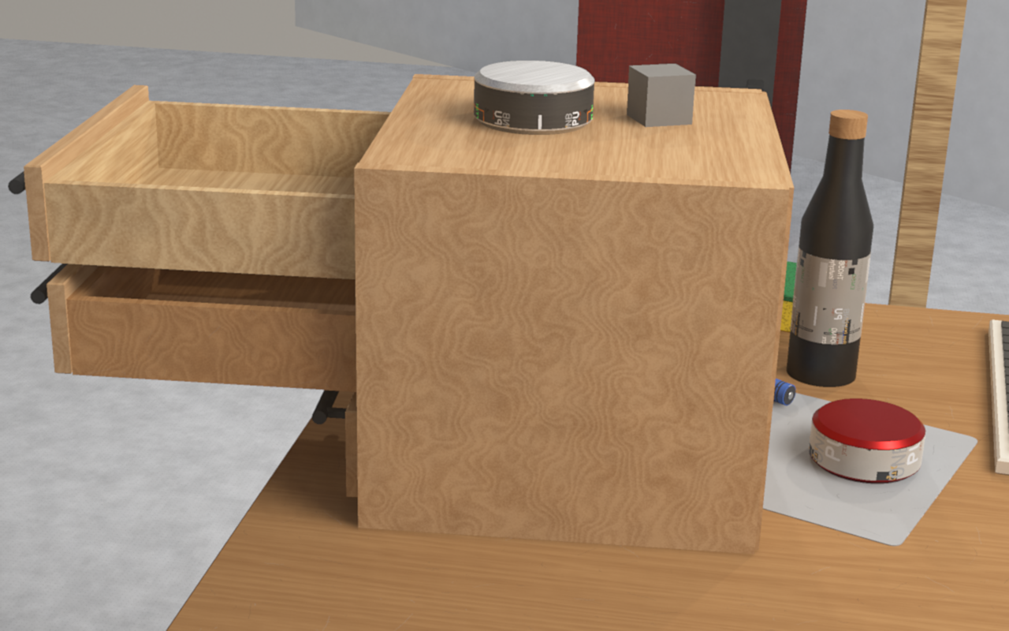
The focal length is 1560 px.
[request] Given 940 mm, is the bottle at column 832, row 263 nearer the camera than that? Answer yes or no.
[reply] no
[request] Straight-line distance, the spot at pixel column 204, row 337 to the bottle at column 832, row 263?
[reply] It comes to 530 mm.
[request] What's the camera's distance to the can at column 866, row 441?
[reply] Depth: 1151 mm.
[request] Compare the depth of the spot at pixel column 458, row 68 and the spot at pixel column 204, row 337; which is closer to the camera?
[reply] the spot at pixel column 204, row 337
[request] Work out whether the spot at pixel column 850, row 174 or the block at column 660, row 95 is the more distant one.
[reply] My answer is the spot at pixel column 850, row 174.
[request] Find the depth of the spot at pixel column 631, row 493.
[reply] Roughly 1054 mm from the viewpoint.
